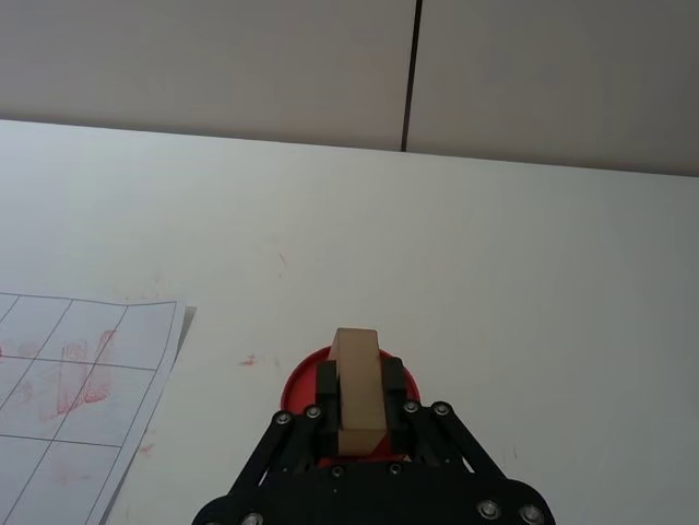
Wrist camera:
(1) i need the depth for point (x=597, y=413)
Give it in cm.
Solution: 21.7 cm
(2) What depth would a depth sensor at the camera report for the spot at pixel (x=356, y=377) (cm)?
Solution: 16.1 cm
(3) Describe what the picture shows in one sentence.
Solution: A black gripper holds a light brown block over a round red object on a white surface, with a gridded sheet of paper bearing red smudges to the left.
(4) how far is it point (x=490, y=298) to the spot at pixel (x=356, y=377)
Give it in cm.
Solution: 13.8 cm
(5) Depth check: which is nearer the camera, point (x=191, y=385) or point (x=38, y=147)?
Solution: Point (x=191, y=385)
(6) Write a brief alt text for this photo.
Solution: Gripper holding a wooden block above a red dish
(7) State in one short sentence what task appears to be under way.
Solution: A gripper is holding a wooden block over a round red object, perhaps to stamp marks on the gridded paper.
